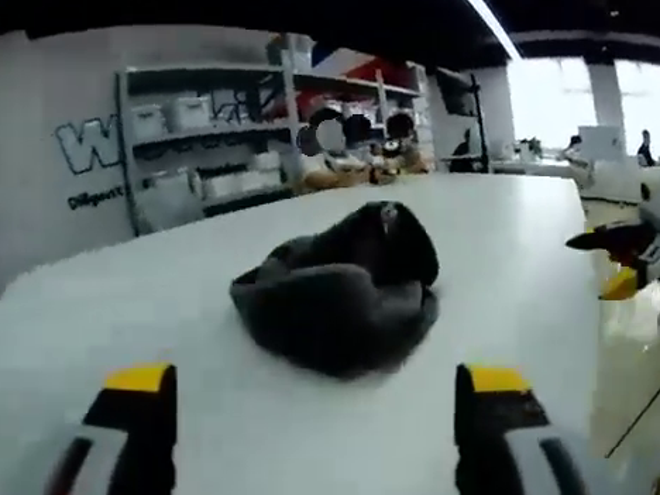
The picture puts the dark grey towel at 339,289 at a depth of 25.4 cm.
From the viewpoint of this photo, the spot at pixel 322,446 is 17.7 cm away.
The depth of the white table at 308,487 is 14.4 cm.
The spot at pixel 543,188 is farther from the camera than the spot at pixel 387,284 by 72.6 cm.
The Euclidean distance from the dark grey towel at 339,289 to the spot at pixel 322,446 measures 13.1 cm.
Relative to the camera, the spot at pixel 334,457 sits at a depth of 16.7 cm.
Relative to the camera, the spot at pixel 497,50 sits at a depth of 426.8 cm.
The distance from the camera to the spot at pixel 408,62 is 452.0 cm.
